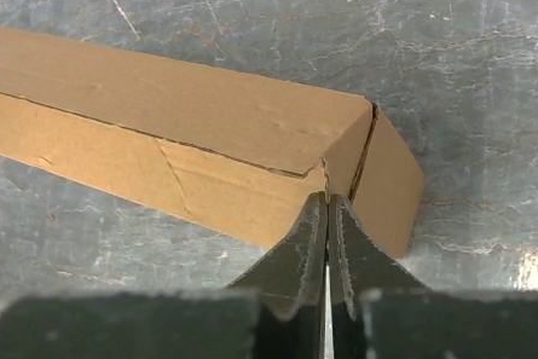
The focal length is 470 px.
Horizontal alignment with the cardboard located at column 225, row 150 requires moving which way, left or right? Left
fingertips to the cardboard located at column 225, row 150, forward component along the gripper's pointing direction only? 1.7 cm
